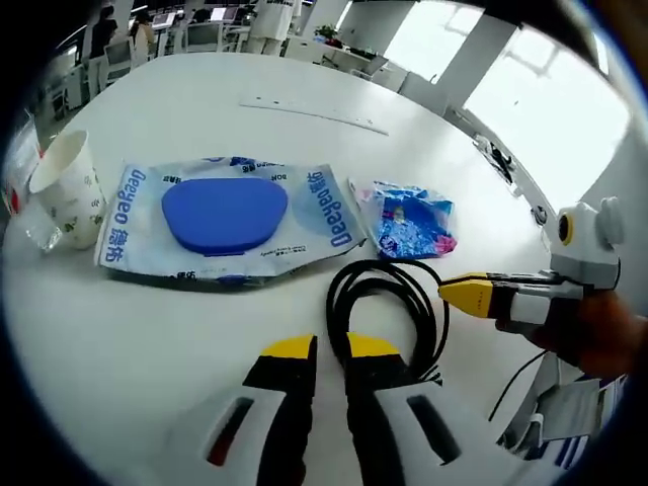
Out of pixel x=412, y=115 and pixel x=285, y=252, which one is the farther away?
pixel x=412, y=115

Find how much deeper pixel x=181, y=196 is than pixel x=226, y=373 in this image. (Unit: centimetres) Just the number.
3.8

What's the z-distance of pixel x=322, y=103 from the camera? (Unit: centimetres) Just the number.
37.2

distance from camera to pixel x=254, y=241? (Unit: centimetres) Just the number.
14.9

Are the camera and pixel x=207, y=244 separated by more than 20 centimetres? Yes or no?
no

